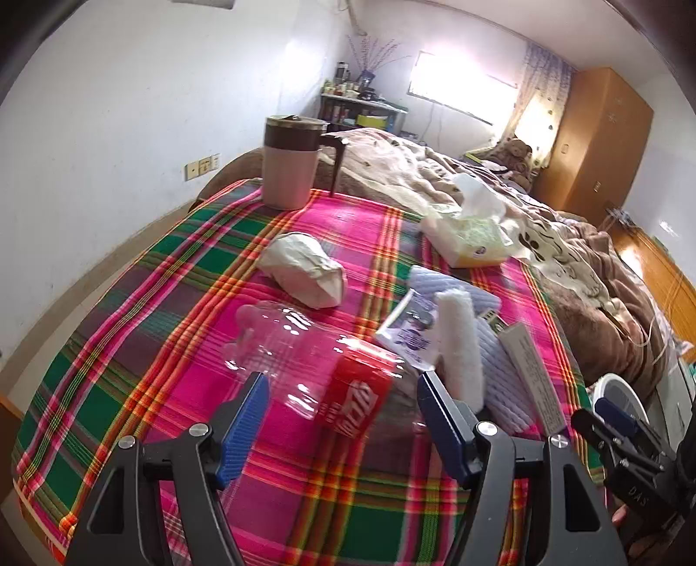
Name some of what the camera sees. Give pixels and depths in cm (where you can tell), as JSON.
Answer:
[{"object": "brown lid", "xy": [290, 136], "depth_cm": 29.0}, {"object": "purple-printed packet", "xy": [409, 330], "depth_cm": 19.8}, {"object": "empty clear plastic bottle", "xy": [313, 365]}, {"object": "crumpled paper wad", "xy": [304, 270], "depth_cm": 22.4}]

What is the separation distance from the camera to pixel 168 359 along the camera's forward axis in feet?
0.563

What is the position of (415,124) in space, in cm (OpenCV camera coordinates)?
(67.5, -175.8, 209.5)

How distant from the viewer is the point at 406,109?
2010mm

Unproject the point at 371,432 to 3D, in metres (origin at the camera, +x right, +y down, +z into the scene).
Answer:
(0.018, 0.088, 0.172)

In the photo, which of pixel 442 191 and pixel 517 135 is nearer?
pixel 442 191

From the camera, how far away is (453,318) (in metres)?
0.177

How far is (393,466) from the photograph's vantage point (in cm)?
15.7

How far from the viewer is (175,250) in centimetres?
25.5

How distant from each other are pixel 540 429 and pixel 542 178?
268.7 cm

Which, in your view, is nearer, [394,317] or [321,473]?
[321,473]

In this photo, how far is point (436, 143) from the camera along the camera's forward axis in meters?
2.150

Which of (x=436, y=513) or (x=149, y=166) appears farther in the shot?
(x=149, y=166)

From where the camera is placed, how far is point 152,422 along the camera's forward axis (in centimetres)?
13.5

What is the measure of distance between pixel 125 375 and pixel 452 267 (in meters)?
0.389

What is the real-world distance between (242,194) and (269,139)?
110 mm

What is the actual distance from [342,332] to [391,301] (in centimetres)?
7.0

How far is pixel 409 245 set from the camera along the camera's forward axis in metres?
0.360
